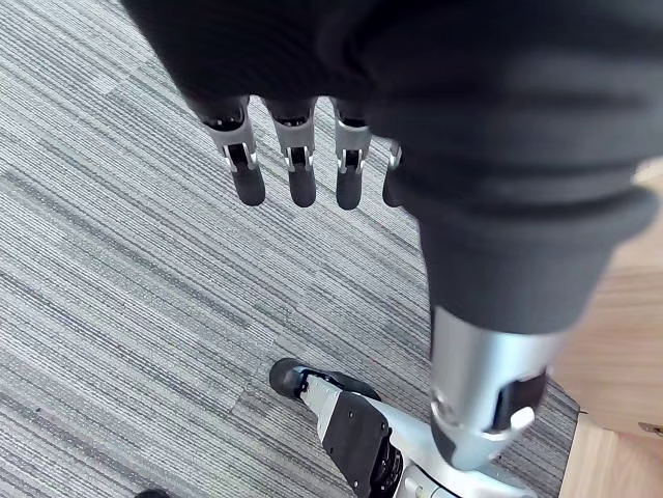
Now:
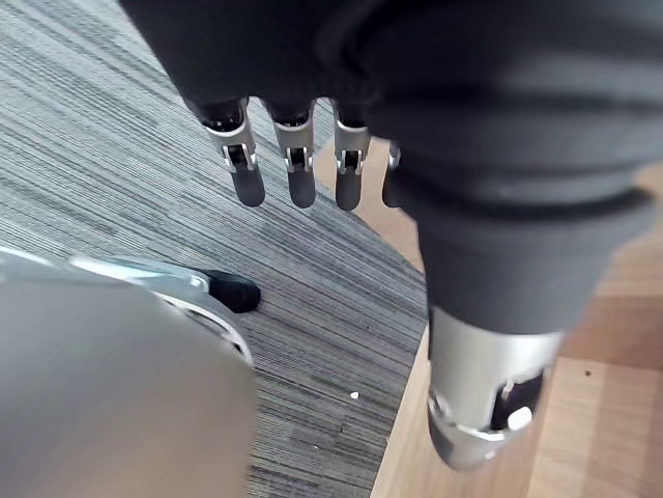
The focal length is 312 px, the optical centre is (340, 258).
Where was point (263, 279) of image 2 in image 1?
[384, 385]
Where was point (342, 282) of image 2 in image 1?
hidden
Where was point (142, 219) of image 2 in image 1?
[272, 312]
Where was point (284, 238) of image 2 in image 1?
[406, 338]
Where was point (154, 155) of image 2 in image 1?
[290, 247]
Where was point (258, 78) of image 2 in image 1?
on the gripper
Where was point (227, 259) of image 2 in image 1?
[349, 360]
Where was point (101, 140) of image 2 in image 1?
[245, 232]
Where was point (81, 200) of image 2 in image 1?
[221, 291]
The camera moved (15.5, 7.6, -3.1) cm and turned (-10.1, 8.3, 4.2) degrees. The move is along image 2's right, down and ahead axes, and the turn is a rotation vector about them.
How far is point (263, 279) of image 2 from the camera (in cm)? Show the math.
Match in image 1: (384, 385)
Lens distortion: small
Without the rotation = (384, 385) rotated by (10.1, -8.3, -4.2) degrees = (344, 322)
Shift in x = 344 - 263 = 81 px
Pixels from centre = 344 - 340 = 4 px
Depth = (focal length * move right - pixels from centre * move ahead) / shift = (312 * 15.5 - 4 * (-3.1)) / 81 = (4836 - (-12.4)) / 81 = 4848.4 / 81 = 59.9 cm
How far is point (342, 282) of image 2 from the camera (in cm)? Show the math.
Match in image 1: hidden, so can't triangulate
Depth by eye: about 66.5 cm
